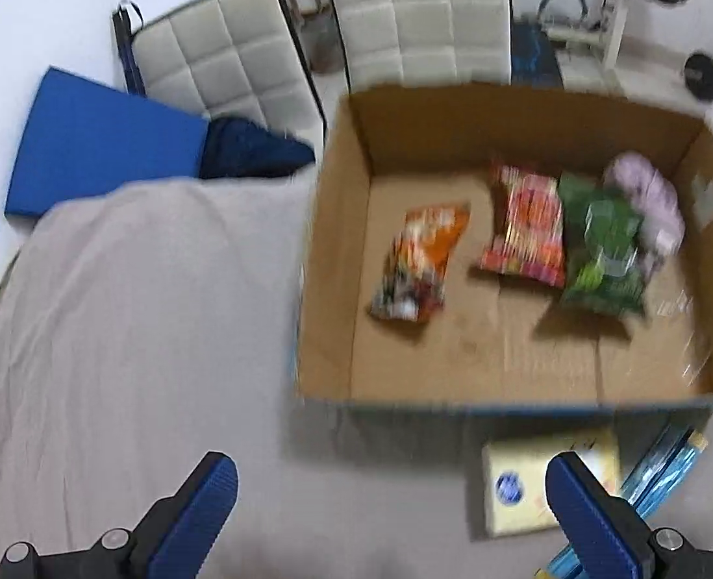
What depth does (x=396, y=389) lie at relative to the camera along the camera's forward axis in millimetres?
294

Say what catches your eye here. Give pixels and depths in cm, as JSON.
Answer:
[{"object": "green snack bag", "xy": [604, 247], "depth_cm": 26.4}, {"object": "pale cloth", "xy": [140, 322], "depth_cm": 38.0}, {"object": "cardboard box", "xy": [328, 263], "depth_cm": 27.3}, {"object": "orange snack bag", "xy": [419, 263], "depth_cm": 28.9}, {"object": "red snack bag", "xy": [523, 224], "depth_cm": 30.3}]

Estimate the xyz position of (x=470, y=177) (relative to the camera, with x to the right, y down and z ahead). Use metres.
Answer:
(0.106, -0.109, 0.360)

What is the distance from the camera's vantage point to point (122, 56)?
2.239 ft

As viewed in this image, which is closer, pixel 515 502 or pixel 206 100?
pixel 515 502

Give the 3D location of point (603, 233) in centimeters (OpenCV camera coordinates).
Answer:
(19.2, -5.0, 26.9)

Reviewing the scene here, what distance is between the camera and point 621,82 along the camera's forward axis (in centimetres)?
140.3

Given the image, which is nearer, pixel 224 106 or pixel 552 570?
pixel 552 570

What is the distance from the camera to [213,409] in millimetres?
322

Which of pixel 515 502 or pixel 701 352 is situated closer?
pixel 515 502

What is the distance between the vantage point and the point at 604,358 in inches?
10.54

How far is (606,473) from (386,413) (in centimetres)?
16.9

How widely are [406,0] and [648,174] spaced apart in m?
0.689

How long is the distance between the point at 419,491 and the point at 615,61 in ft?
6.622

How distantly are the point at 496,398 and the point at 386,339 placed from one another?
3.84 inches

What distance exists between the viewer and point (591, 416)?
232 millimetres

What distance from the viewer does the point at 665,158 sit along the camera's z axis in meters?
0.284

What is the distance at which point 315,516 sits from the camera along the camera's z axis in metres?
0.267
